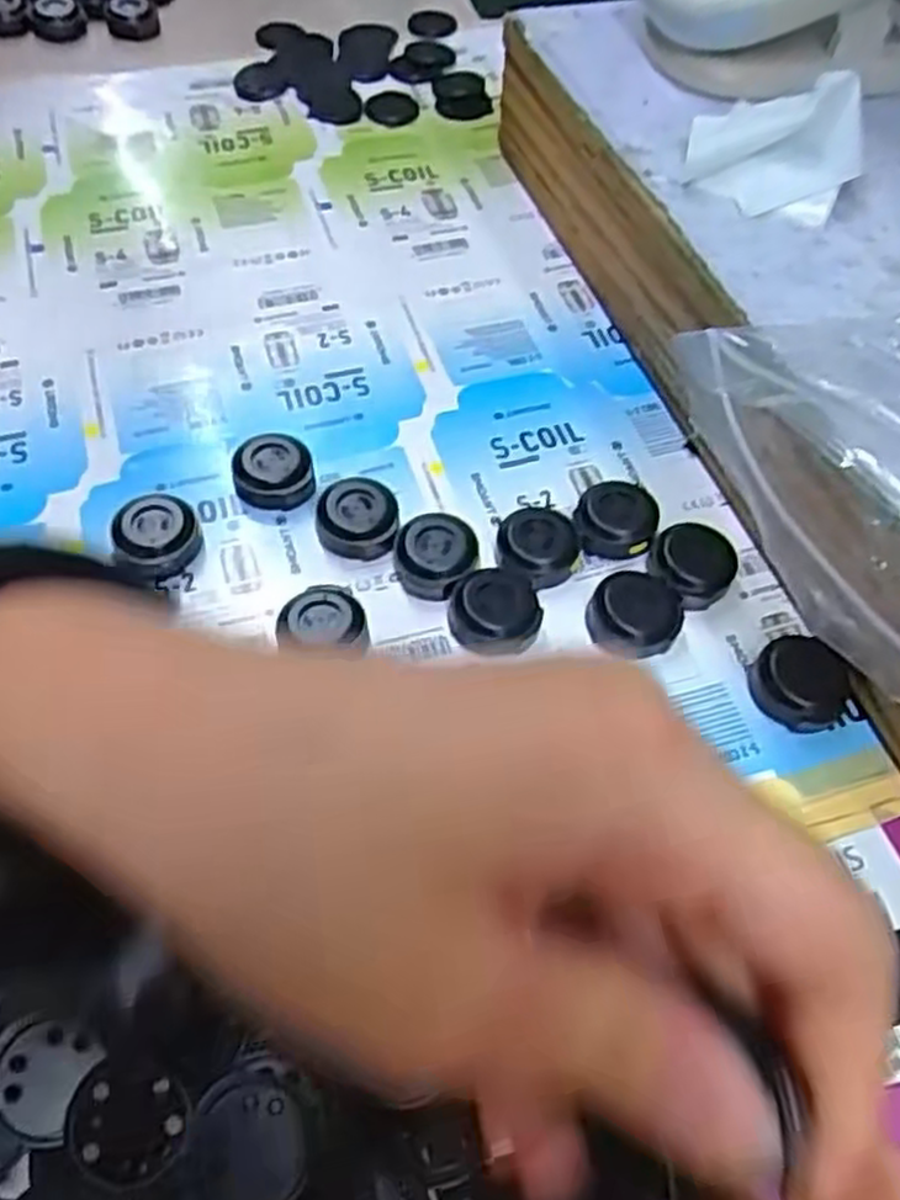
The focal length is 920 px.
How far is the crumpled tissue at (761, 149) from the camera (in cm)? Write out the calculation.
Opposite edges: (685, 150), (863, 150)
True size ≈ 6.8 cm
Apparent size = 863 − 685 = 178 px
Distance from the camera = focal length × true size ÷ apparent size = 920 × 6.8 ÷ 178 = 35.1 cm
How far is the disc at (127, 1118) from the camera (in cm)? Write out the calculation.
Opposite edges: (107, 1059), (107, 1191)
True size ≈ 3.2 cm
Apparent size = 1191 − 1059 = 132 px
Distance from the camera = focal length × true size ÷ apparent size = 920 × 3.2 ÷ 132 = 22.3 cm
